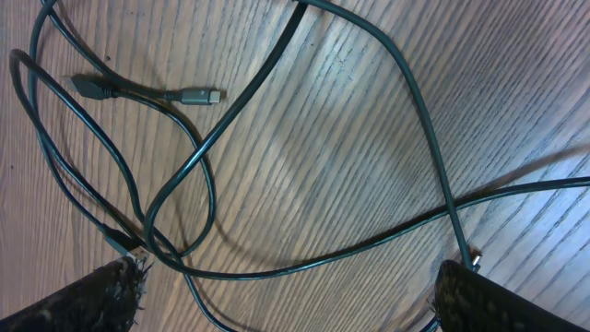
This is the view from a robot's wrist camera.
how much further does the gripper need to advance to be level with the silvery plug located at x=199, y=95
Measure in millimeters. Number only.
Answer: 125
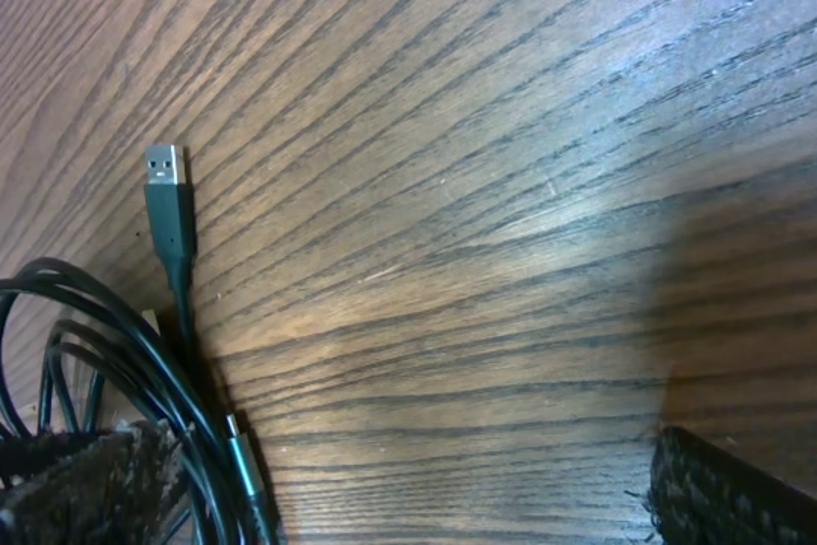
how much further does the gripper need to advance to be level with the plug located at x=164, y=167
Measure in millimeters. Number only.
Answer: 90
